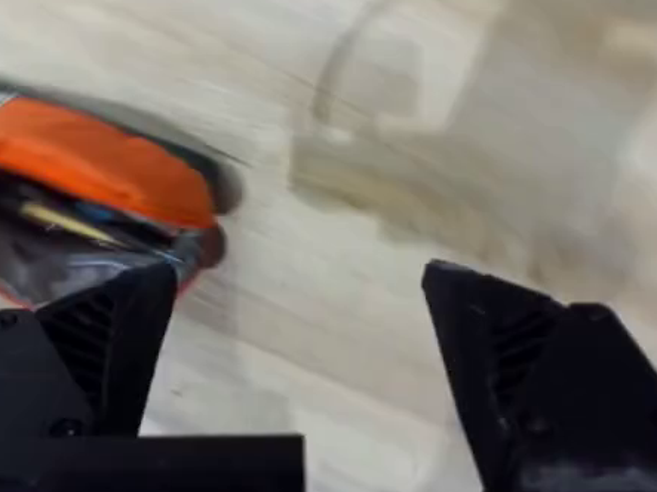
<question>farther from camera: the bag at 37,156 than the spot at 332,464? Yes or no?</question>
<answer>No.</answer>
<question>The spot at 74,242 — depth?</question>
<answer>Roughly 35.6 centimetres.</answer>
<question>For this image, determine the depth of the spot at 266,220.</question>
<answer>Roughly 37.8 centimetres.</answer>
<question>From the camera's viewpoint, is the spot at 238,418 closer in than the spot at 5,254? Yes or no?</question>
<answer>No.</answer>
<question>Give the depth of the spot at 500,200 relative to the camera.</question>
<answer>Roughly 34.7 centimetres.</answer>
